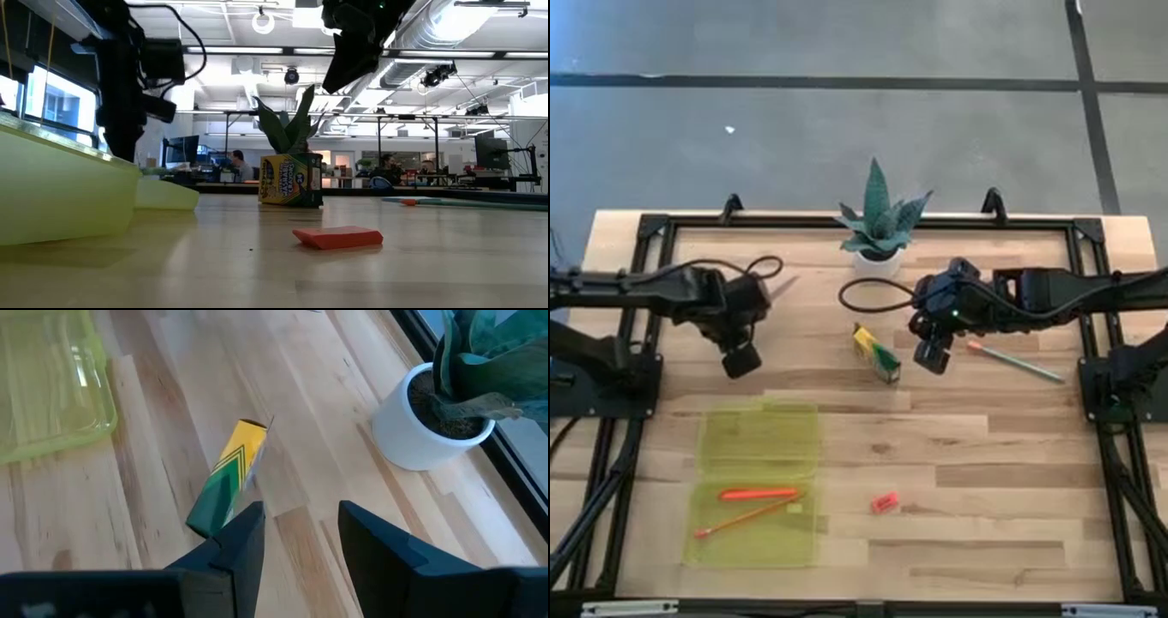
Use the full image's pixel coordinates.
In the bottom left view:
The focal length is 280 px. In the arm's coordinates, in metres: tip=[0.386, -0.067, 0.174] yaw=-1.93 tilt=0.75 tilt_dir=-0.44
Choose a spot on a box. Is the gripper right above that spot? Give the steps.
Box: pixel (227, 477)
Spot straight below the gripper: (276, 550)
Error right in the image: about -0.044 m
Error up in the image: about 0.050 m
Image right, in the arm's axes = (cos(yaw), sin(yaw)) = (cos(-1.93), sin(-1.93)) = (-0.352, -0.936)
Image up, in the arm's axes = (-sin(yaw), cos(yaw)) = (0.936, -0.352)
Move = error right * image right + error up * image up = -0.044 * (-0.352, -0.936) + 0.050 * (0.936, -0.352) = (0.062, 0.024) m
New position = tip + move = (0.386, -0.067) + (0.062, 0.024) = (0.448, -0.043) m
Distance to move = sqrt(0.062^2 + 0.024^2) = 0.066 m
Lined up (within 0.02 m)? 0.066 >= 0.02, so no
